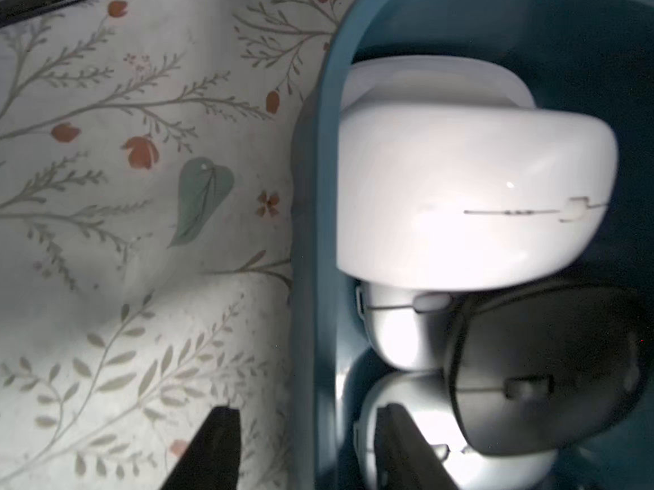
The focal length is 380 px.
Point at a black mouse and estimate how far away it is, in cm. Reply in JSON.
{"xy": [545, 370], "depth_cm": 13.0}
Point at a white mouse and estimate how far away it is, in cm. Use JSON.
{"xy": [489, 478], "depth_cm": 15.5}
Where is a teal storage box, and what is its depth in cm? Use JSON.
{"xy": [609, 53], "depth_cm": 14.2}
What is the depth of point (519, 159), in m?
0.111
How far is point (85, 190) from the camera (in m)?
0.130
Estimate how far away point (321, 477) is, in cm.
8.4
